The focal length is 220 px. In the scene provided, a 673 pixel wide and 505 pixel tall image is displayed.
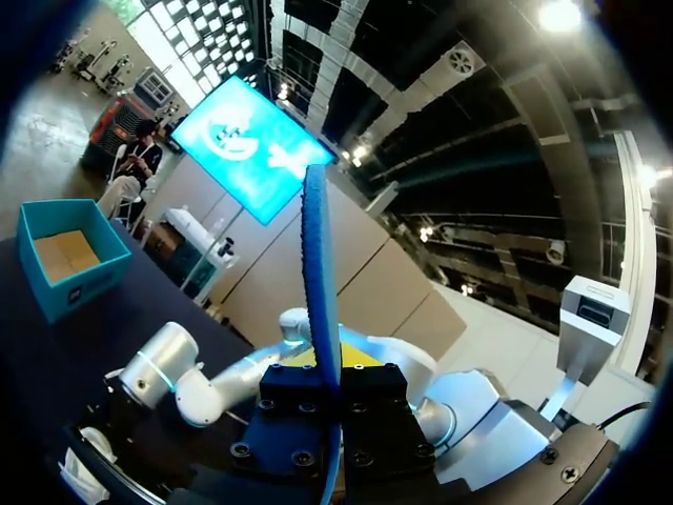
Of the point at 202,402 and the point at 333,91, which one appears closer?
the point at 202,402

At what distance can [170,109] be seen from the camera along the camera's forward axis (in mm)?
4035

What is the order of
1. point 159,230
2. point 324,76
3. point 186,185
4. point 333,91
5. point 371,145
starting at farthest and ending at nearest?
point 371,145 → point 333,91 → point 324,76 → point 186,185 → point 159,230

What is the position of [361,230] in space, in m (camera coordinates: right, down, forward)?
(0.254, -0.257, 2.122)

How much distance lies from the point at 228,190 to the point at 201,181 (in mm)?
966

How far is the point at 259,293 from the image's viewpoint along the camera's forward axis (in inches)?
82.80

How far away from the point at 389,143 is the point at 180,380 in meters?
6.54

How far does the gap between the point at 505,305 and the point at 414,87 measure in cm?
672.2

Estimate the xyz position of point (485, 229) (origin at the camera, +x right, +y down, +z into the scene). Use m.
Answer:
(3.987, -0.737, 4.894)

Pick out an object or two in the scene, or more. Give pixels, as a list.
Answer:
- insole (318, 274)

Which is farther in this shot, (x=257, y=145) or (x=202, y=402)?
(x=257, y=145)

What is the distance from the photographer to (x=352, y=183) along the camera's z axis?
7.11 metres

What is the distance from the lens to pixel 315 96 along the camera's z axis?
547.4cm

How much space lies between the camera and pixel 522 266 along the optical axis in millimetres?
4401

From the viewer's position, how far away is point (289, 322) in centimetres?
60.5

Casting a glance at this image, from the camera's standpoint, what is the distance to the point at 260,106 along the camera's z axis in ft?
3.89

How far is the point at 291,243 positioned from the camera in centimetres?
208.6

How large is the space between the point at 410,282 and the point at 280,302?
4.415 ft
